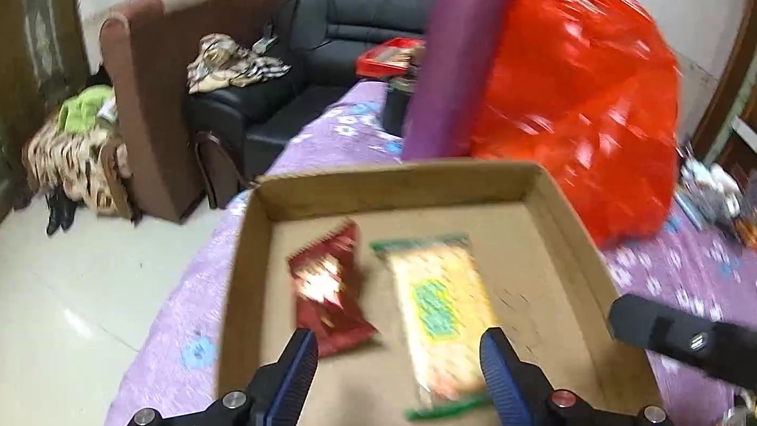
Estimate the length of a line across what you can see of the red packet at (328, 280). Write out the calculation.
True size ≈ 6.2 cm
Edge pixels: (321, 238), (340, 351)
Apparent size = √((340 - 321)² + (351 - 238)²) = 115 px
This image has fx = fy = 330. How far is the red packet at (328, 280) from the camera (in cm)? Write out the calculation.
Distance = focal length · true size / apparent size = 330 · 6.2 / 115 = 17.8 cm
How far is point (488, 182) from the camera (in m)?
0.226
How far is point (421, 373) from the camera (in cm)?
15.4
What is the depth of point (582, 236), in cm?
18.3
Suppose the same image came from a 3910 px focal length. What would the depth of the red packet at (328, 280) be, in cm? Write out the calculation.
Distance = focal length · true size / apparent size = 3910 · 6.2 / 115 = 210.8 cm
